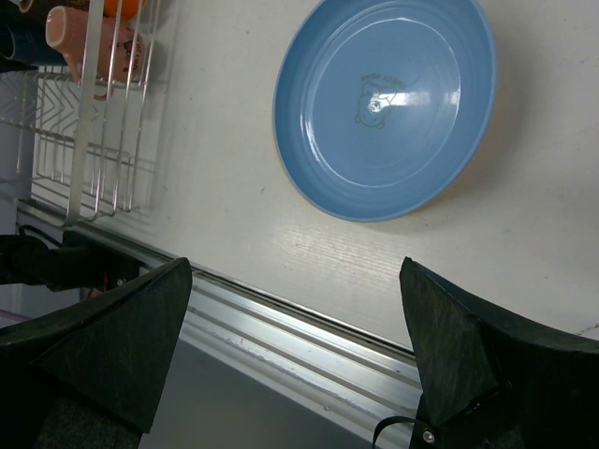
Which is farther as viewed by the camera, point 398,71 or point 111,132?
point 111,132

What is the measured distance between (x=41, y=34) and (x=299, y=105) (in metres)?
0.398

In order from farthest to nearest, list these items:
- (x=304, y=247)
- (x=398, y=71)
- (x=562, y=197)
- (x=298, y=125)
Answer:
(x=304, y=247) > (x=298, y=125) > (x=398, y=71) > (x=562, y=197)

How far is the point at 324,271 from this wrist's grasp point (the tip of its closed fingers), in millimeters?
224

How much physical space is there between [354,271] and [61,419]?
295 mm

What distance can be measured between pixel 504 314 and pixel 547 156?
0.232 metres

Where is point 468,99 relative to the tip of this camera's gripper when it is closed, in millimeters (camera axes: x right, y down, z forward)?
(122, -107, 114)

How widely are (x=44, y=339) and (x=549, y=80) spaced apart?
1.070 ft

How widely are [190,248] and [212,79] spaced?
0.212 meters

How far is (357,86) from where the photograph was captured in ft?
1.054

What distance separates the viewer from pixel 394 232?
33.0 centimetres

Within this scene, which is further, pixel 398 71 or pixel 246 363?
pixel 246 363

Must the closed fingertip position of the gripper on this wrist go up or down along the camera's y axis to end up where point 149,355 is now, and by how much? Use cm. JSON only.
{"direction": "down", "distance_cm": 2.2}

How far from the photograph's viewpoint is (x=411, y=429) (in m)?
0.326

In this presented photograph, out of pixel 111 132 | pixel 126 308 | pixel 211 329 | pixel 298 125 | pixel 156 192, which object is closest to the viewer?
pixel 126 308

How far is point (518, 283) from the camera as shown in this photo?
0.281 metres

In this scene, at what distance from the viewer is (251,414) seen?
1.396 ft

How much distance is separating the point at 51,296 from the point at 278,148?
584 mm

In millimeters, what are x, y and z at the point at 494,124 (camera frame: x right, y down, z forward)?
(147, -77, 285)

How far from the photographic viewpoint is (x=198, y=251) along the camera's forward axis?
46.3 centimetres

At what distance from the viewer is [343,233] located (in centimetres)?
35.7

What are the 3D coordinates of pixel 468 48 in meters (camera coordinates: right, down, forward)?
(0.115, -0.124, 0.259)

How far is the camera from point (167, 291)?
125mm

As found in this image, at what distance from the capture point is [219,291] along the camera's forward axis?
17.53 inches

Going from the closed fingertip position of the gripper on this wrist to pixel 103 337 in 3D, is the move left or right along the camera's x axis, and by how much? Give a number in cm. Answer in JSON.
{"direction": "left", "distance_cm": 4.4}

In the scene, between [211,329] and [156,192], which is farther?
[156,192]

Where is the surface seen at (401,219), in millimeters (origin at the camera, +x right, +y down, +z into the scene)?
(85, -3, 326)
